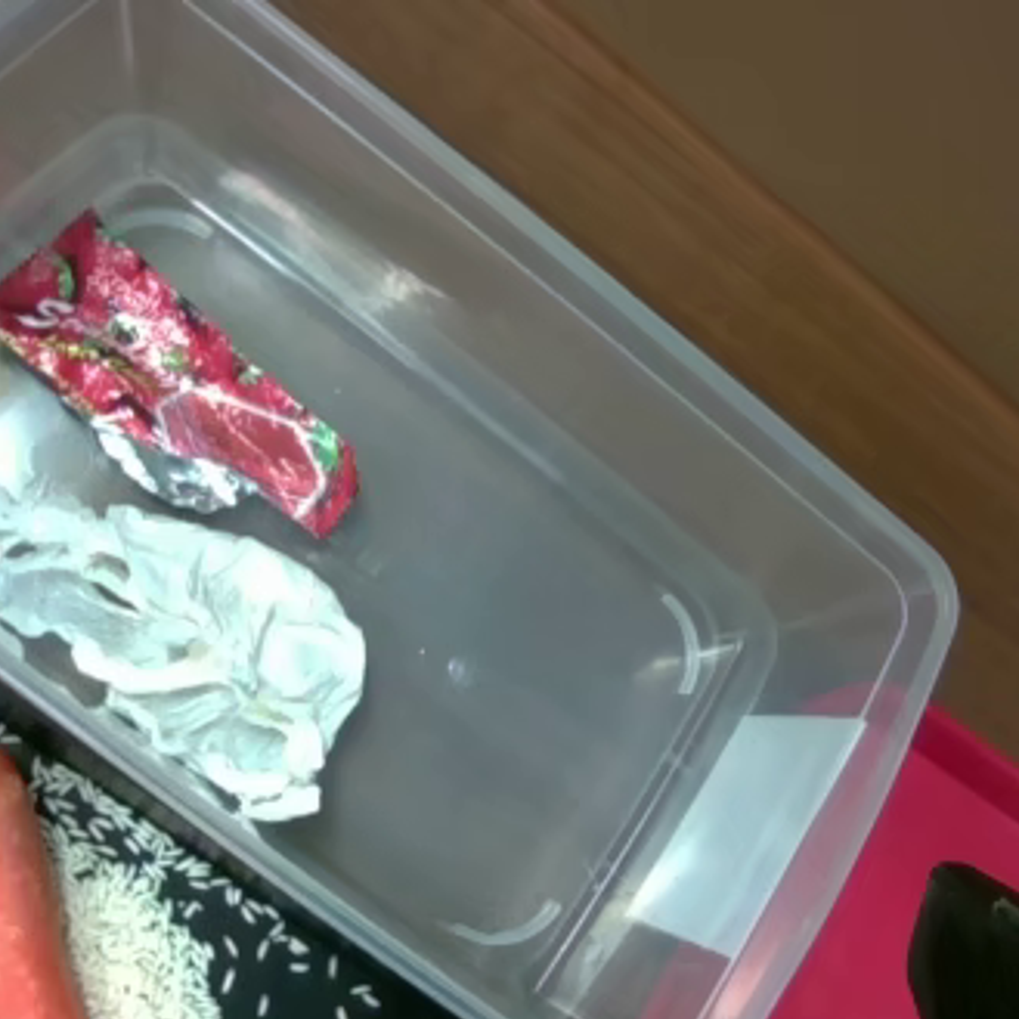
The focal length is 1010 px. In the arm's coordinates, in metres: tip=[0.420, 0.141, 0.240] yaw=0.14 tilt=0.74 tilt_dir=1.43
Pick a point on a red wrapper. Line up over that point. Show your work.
Red wrapper: at (168, 370)
Going straight down, the gripper lands at: (268, 851)
Error right in the image ≈ -0.034 m
Error up in the image ≈ 0.157 m
Image right, in the arm's axes = (cos(yaw), sin(yaw)) = (cos(0.14), sin(0.14)) = (0.990, 0.140)
Image up, in the arm's axes = (-sin(yaw), cos(yaw)) = (-0.140, 0.990)
Move = error right × image right + error up × image up = -0.034 × (0.990, 0.140) + 0.157 × (-0.140, 0.990) = (-0.056, 0.151) m
Target = tip + move = (0.420, 0.141) + (-0.056, 0.151) = (0.364, 0.292) m
Length of the move = √((-0.056)² + 0.151²) = 0.161 m
Already lined up (within 0.02 m)? 0.161 ≥ 0.02, so no
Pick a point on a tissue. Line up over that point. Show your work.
Tissue: at (184, 633)
Going straight down, the gripper lands at: (268, 851)
Error right in the image ≈ -0.023 m
Error up in the image ≈ 0.063 m
Image right, in the arm's axes = (cos(yaw), sin(yaw)) = (cos(0.14), sin(0.14)) = (0.990, 0.140)
Image up, in the arm's axes = (-sin(yaw), cos(yaw)) = (-0.140, 0.990)
Move = error right × image right + error up × image up = -0.023 × (0.990, 0.140) + 0.063 × (-0.140, 0.990) = (-0.032, 0.059) m
Target = tip + move = (0.420, 0.141) + (-0.032, 0.059) = (0.388, 0.200) m
Length of the move = √((-0.032)² + 0.059²) = 0.067 m
Already lined up (within 0.02 m)? 0.067 ≥ 0.02, so no
